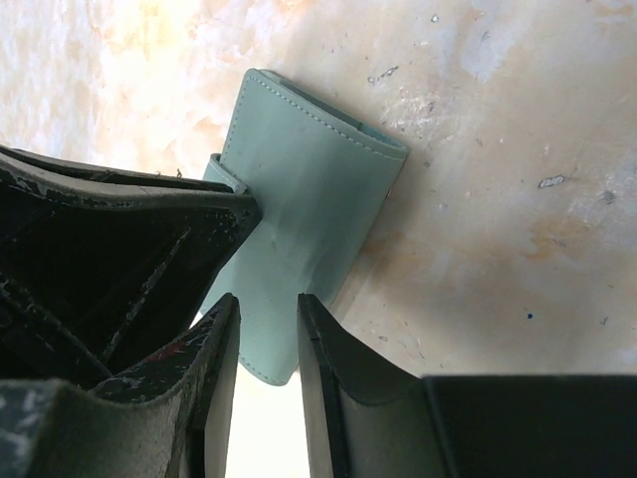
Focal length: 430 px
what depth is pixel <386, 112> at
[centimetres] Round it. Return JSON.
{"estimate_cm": 15}

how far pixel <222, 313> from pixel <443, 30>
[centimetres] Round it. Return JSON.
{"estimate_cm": 11}

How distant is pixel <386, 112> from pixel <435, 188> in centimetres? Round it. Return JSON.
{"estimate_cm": 3}

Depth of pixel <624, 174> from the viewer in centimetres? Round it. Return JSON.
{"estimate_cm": 11}

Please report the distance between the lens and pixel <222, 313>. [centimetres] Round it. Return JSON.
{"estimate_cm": 12}

